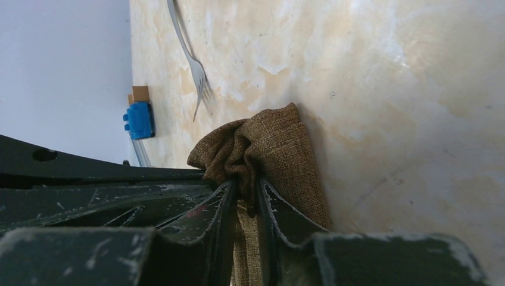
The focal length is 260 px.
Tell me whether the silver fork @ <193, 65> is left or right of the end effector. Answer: Left.
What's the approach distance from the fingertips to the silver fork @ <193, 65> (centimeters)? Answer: Approx. 12.3 cm.
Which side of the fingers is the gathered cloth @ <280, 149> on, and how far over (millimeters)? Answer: Right: 17 mm.
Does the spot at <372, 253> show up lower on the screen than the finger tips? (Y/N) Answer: Y.
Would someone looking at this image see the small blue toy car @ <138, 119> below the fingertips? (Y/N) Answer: N.
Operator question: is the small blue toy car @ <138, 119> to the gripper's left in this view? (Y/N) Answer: Y.
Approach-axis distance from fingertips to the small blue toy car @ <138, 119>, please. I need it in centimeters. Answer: Approx. 21.1 cm.
